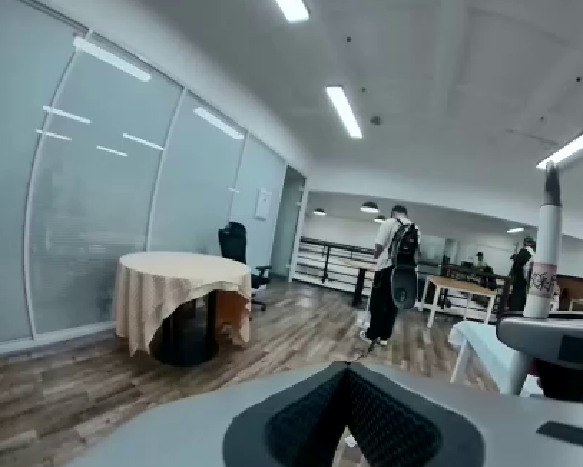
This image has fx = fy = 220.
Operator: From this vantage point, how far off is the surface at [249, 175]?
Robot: 3.26 m
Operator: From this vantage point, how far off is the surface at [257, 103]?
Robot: 3.07 m
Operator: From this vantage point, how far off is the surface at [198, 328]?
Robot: 2.09 m
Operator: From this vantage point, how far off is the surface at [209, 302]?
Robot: 1.87 m
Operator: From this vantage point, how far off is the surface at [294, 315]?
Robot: 2.83 m
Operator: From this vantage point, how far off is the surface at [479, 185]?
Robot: 3.25 m
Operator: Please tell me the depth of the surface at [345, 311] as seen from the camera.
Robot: 3.23 m
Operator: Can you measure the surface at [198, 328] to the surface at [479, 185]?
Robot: 5.13 m
